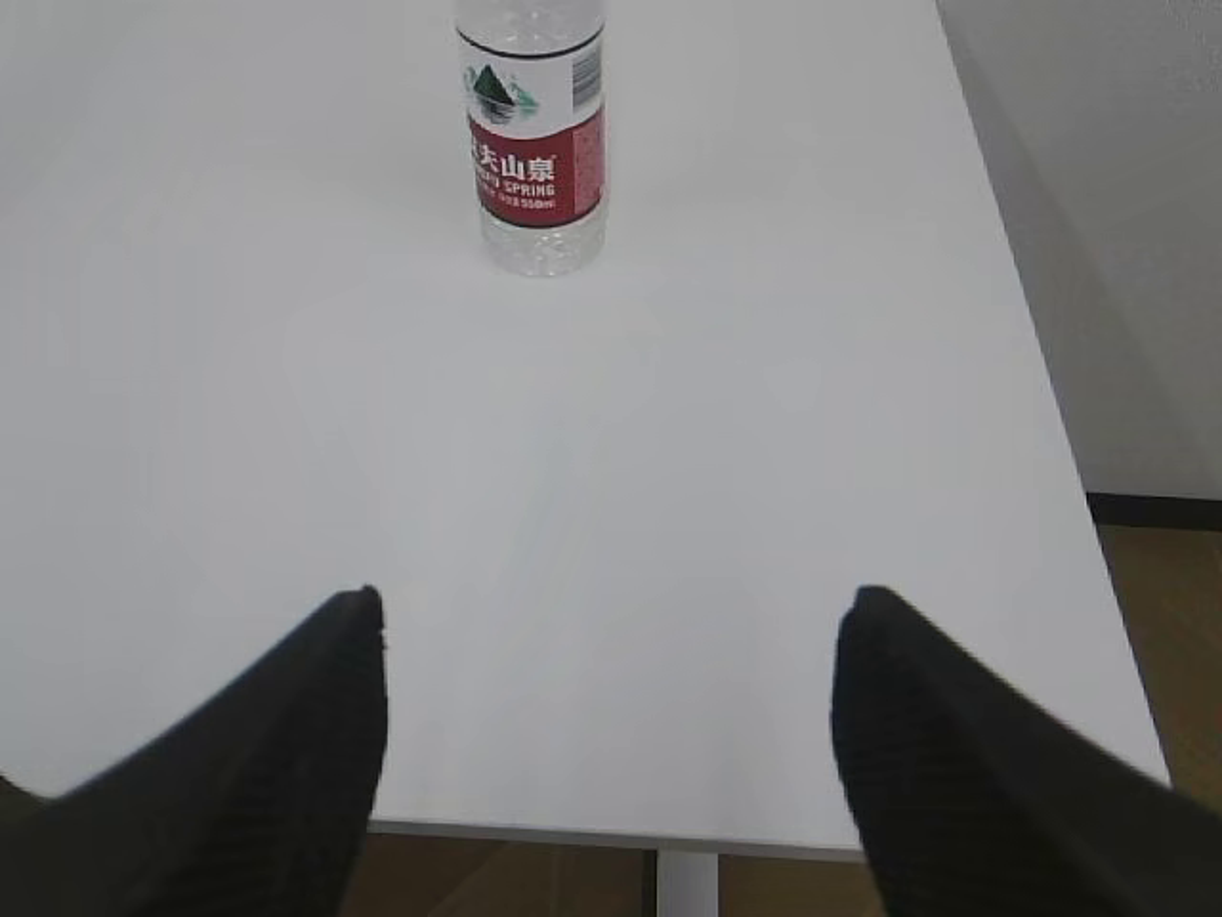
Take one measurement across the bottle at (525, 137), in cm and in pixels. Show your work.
Actual size ~ 6.0 cm
Opposite edges: (472, 138), (603, 137)
Apparent size = sqrt((603 - 472)**2 + (138 - 137)**2) = 131 px
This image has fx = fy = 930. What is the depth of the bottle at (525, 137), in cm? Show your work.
Distance = focal length * actual size / apparent size = 930 * 6.0 / 131 = 42.6 cm
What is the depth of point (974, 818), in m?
0.082
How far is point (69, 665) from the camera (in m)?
0.351
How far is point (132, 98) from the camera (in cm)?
56.0
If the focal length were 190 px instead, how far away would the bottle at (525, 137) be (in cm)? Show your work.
Distance = focal length * actual size / apparent size = 190 * 6.0 / 131 = 8.7 cm
